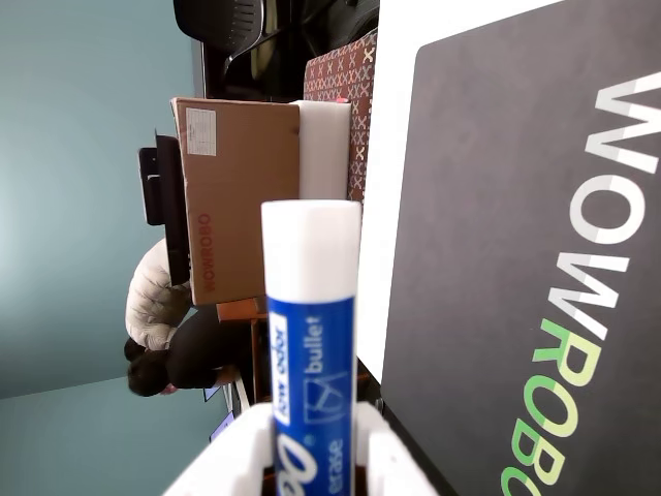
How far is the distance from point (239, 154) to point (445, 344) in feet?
1.66

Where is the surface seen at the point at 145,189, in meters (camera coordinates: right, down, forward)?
(-0.341, -0.118, 0.669)

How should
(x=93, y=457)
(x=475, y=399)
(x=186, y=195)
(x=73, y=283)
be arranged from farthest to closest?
(x=73, y=283), (x=93, y=457), (x=186, y=195), (x=475, y=399)

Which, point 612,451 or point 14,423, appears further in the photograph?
point 14,423

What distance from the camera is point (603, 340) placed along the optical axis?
0.679 ft

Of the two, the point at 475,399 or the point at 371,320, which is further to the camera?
the point at 371,320

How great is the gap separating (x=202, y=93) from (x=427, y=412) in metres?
1.90

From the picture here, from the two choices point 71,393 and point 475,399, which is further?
point 71,393

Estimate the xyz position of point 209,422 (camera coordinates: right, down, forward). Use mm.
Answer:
(-740, 1049, 2230)

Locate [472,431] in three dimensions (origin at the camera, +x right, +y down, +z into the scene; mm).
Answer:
(125, 155, 312)

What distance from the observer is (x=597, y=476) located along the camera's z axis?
0.704 ft

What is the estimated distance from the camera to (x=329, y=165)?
2.417ft

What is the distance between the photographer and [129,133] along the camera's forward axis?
2.04 meters

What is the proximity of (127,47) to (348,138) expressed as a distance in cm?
180.5

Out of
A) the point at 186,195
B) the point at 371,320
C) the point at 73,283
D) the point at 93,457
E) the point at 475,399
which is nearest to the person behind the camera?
the point at 475,399

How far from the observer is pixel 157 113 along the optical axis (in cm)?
204.9

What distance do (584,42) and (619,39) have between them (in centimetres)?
2.0

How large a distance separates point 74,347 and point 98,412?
452mm

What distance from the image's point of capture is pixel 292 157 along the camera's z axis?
70.2 cm

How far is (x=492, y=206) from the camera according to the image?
0.892ft

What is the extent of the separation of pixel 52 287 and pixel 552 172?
8.795 ft

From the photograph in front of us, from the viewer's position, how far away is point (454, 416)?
1.089 ft

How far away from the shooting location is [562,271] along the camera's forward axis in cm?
22.6
